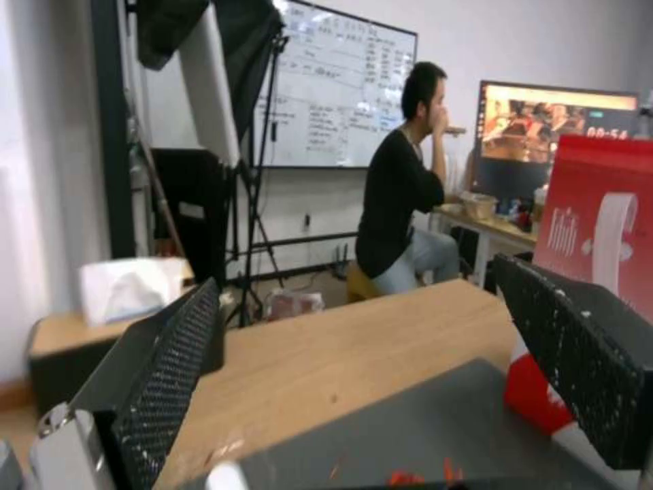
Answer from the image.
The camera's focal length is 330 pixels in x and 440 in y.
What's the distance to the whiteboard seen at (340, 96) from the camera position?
252 centimetres
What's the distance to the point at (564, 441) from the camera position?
41 centimetres
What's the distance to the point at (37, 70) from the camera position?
44 centimetres
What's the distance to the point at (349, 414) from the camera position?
46 centimetres
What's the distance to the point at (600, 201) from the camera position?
35 centimetres
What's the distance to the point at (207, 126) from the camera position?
114 centimetres
